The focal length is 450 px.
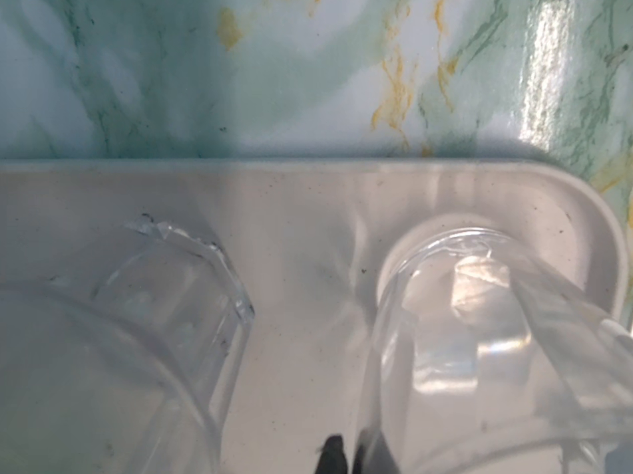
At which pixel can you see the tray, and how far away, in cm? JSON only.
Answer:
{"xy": [587, 219], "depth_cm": 12.8}

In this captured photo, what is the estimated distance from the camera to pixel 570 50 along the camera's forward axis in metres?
0.116

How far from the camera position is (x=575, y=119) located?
0.123 m

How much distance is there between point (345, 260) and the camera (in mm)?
146

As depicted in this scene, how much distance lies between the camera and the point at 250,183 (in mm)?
140

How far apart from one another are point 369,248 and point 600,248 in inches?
2.77

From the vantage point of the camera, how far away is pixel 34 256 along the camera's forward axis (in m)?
0.160

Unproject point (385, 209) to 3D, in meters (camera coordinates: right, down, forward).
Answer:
(0.022, -0.009, 0.138)

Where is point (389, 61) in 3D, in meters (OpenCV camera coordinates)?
(0.022, -0.047, 0.124)

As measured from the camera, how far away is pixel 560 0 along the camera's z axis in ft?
0.367

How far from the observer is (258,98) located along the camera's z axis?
133mm

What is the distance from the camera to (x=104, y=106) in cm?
14.0

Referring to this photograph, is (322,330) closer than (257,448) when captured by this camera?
Yes

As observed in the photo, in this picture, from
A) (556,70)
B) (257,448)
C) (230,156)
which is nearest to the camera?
(556,70)

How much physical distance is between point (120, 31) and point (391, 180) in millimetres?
89

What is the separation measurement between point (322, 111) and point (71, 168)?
77mm

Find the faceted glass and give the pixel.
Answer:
[184,289]

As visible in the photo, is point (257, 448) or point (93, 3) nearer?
point (93, 3)

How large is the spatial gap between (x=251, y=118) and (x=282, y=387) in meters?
0.092

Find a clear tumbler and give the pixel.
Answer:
(484, 359)
